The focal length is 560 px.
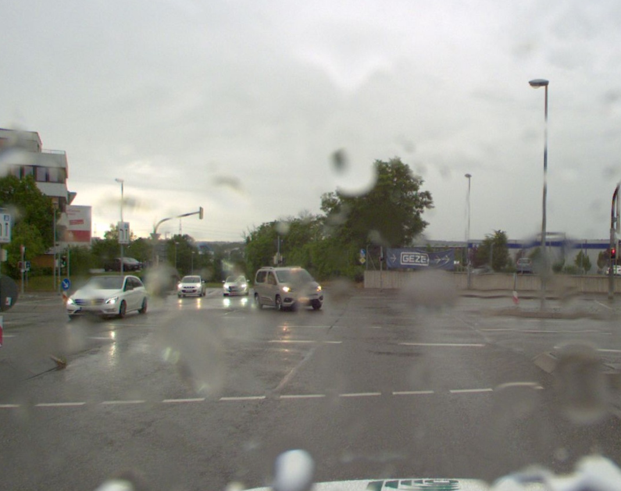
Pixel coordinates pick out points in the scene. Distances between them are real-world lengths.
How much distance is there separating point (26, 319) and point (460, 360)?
23.0 ft

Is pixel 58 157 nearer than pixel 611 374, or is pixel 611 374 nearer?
pixel 611 374

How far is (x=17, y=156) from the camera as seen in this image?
66735 millimetres

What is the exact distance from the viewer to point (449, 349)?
33.7 ft

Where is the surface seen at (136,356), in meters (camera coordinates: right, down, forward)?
(-3.15, 2.07, 11.26)

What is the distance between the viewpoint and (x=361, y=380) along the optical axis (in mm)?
7725

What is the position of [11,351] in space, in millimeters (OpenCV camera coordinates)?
(-4608, 1684, 9853)

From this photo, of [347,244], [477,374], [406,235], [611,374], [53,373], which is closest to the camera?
[611,374]

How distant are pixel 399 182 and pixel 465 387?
4202 centimetres

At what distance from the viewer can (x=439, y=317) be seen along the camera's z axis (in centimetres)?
1765

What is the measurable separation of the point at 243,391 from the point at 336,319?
10897 mm

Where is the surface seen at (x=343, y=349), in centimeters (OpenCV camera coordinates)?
(71, 200, 1098)

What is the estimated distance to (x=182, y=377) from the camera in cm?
859

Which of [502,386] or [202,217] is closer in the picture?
[502,386]

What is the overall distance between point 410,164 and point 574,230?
32.4 metres

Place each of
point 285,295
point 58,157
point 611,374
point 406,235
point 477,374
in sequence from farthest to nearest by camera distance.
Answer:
point 58,157, point 406,235, point 285,295, point 477,374, point 611,374

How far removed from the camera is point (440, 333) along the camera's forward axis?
13.1 m

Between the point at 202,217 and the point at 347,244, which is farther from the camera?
the point at 347,244

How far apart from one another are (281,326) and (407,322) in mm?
3621

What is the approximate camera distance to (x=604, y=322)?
14994 mm

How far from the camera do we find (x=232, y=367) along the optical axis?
9.31 metres

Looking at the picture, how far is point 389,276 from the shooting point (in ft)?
147

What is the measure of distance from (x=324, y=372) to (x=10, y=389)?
5.00m
